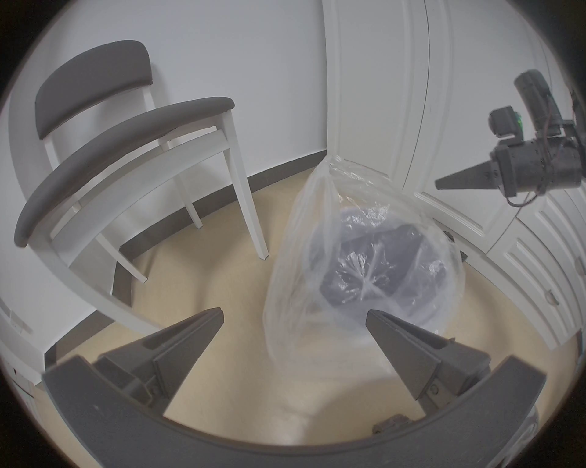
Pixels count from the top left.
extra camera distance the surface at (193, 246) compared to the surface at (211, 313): 48.8 centimetres
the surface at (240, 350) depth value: 31.7 centimetres
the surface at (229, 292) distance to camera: 43.2 centimetres
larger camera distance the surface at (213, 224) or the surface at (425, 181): the surface at (213, 224)
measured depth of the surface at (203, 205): 67.3 centimetres
